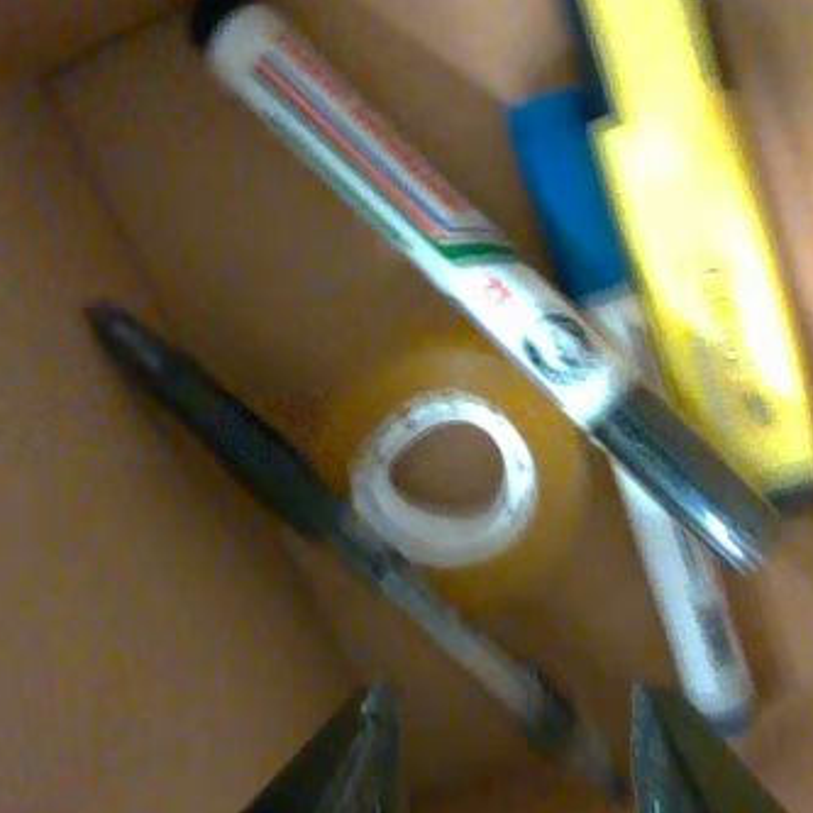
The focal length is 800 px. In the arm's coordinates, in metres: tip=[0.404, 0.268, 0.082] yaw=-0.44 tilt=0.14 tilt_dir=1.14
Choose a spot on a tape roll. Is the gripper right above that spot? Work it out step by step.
Tape roll: pixel (487, 545)
Going straight down, the gripper lands at: (522, 487)
Error right in the image ≈ -0.008 m
Error up in the image ≈ -0.014 m
Image right, in the arm's axes = (cos(yaw), sin(yaw)) = (cos(-0.44), sin(-0.44)) = (0.905, -0.426)
Image up, in the arm's axes = (-sin(yaw), cos(yaw)) = (0.426, 0.905)
Move = error right * image right + error up * image up = -0.008 * (0.905, -0.426) + (-0.014) * (0.426, 0.905) = (-0.013, -0.009) m
New position = tip + move = (0.404, 0.268) + (-0.013, -0.009) = (0.391, 0.259) m
Length of the move = sqrt((-0.013)^2 + (-0.009)^2) = 0.016 m
Lined up (within 0.02 m)? 0.016 < 0.02, so yes
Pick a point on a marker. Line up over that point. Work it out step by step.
Marker: pixel (264, 59)
Going straight down, the gripper lands at: (522, 487)
Error right in the image ≈ -0.047 m
Error up in the image ≈ 0.084 m
Image right, in the arm's axes = (cos(yaw), sin(yaw)) = (cos(-0.44), sin(-0.44)) = (0.905, -0.426)
Image up, in the arm's axes = (-sin(yaw), cos(yaw)) = (0.426, 0.905)
Move = error right * image right + error up * image up = -0.047 * (0.905, -0.426) + 0.084 * (0.426, 0.905) = (-0.007, 0.096) m
New position = tip + move = (0.404, 0.268) + (-0.007, 0.096) = (0.397, 0.364) m
Length of the move = sqrt((-0.007)^2 + 0.096^2) = 0.096 m
Lined up already (within 0.02 m)? 0.096 >= 0.02, so no
